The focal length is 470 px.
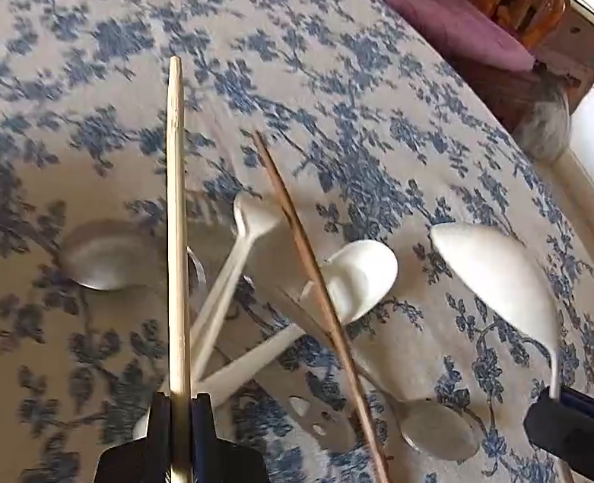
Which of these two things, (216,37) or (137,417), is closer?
(137,417)

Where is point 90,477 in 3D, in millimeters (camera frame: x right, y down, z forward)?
(-75, 90, 148)

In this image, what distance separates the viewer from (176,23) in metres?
0.360

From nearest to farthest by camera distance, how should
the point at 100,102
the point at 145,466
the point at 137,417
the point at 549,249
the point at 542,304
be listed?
the point at 145,466
the point at 542,304
the point at 137,417
the point at 100,102
the point at 549,249

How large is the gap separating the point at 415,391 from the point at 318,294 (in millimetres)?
71

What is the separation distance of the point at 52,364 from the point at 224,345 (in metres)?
0.076

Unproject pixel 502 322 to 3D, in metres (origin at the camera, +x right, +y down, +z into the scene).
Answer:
(0.134, 0.047, 0.277)

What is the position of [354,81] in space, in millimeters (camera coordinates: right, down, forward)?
(53, -136, 384)

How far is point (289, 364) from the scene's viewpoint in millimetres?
208

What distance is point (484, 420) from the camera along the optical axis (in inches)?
9.03

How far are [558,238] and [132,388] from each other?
361mm

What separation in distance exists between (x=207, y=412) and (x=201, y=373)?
8.5cm

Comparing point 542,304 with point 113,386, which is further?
point 113,386

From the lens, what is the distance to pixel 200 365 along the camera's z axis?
0.187 m

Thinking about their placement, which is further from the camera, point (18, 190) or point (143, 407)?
point (18, 190)

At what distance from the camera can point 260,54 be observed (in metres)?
0.364

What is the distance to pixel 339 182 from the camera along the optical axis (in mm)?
295

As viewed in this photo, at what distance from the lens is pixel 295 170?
0.287 meters

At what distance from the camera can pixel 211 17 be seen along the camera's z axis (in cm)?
38.5

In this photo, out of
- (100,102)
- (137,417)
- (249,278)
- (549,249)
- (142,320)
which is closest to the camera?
(137,417)

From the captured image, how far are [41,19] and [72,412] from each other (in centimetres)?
32.4

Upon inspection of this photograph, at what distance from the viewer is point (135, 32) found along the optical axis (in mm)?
334

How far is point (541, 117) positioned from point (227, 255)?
1.634 meters
